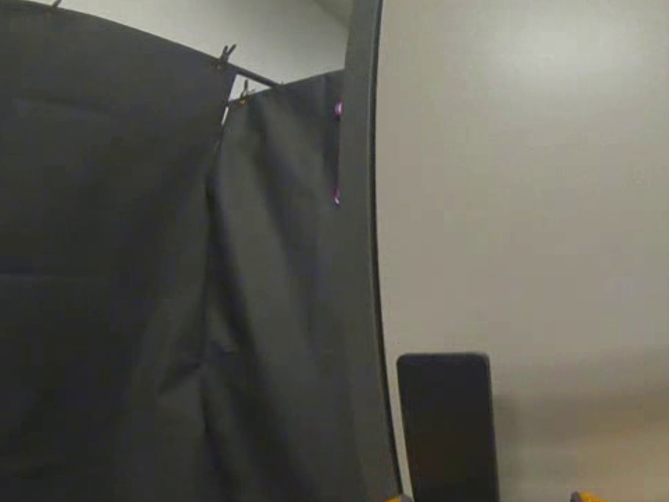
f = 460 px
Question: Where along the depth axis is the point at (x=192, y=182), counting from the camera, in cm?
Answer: 113.2 cm

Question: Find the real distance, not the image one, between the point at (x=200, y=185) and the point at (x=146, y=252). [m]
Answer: 0.257 m

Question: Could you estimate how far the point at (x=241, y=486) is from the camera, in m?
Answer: 0.950 m

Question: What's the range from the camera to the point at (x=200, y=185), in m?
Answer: 1.153 m

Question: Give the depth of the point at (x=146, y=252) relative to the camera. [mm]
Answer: 998 mm

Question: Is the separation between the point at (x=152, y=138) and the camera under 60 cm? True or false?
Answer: false

